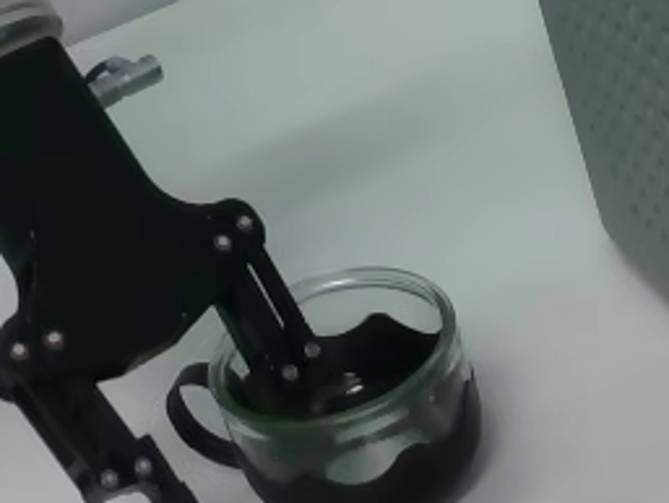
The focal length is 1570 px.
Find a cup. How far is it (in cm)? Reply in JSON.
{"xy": [373, 449], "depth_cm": 43.6}
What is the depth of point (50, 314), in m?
0.42
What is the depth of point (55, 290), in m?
0.42
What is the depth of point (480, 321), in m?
0.53
